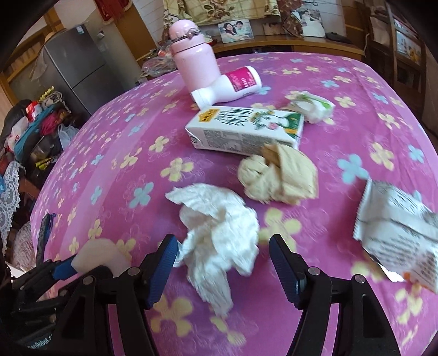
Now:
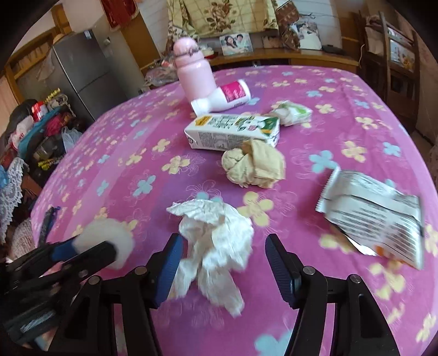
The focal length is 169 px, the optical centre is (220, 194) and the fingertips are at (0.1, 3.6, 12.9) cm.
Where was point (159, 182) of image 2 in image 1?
[157, 191]
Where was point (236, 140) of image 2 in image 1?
[253, 141]
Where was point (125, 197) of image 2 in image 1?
[120, 209]
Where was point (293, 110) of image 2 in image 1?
[318, 104]
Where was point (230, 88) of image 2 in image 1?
[237, 75]
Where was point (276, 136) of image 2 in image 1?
[299, 136]
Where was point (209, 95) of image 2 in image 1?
[212, 84]
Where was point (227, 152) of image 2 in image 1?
[245, 162]
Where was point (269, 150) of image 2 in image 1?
[300, 159]
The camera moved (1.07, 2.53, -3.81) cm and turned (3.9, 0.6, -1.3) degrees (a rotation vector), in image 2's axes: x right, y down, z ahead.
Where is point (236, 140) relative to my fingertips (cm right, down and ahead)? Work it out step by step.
Same point in image 1: (253, 141)
Lens distortion: small
With the camera's turn undone = (253, 141) rotated by (-3.9, -0.6, 1.3) degrees = (252, 154)
Disparity in x = 252 - 236 = 16 px
Pixels from centre = 252 - 220 = 32 px
Depth = (focal length * move right - pixels from centre * move ahead) / disparity = (169 * 1.07 - 32 * (-3.81)) / 16 = (180.83 - (-121.92)) / 16 = 302.75 / 16 = 18.9 cm
Right of the camera: about 1.8 cm
Down from the camera: about -6.3 cm
Offset = (right, down, depth) - fingertips = (1.8, -6.3, 18.9) - (0.1, 3.6, 12.9) = (1.7, -9.9, 6.0) cm
Between the fingers? no
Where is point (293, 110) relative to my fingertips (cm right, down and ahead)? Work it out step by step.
Same point in image 1: (318, 104)
Lens distortion: too large to triangulate
Depth by eye: about 18.5 cm
Right of the camera: about 9.4 cm
Down from the camera: about -11.0 cm
Offset = (right, down, depth) - fingertips = (9.4, -11.0, 18.5) - (0.1, 3.6, 12.9) = (9.3, -14.6, 5.6) cm
Between the fingers? no
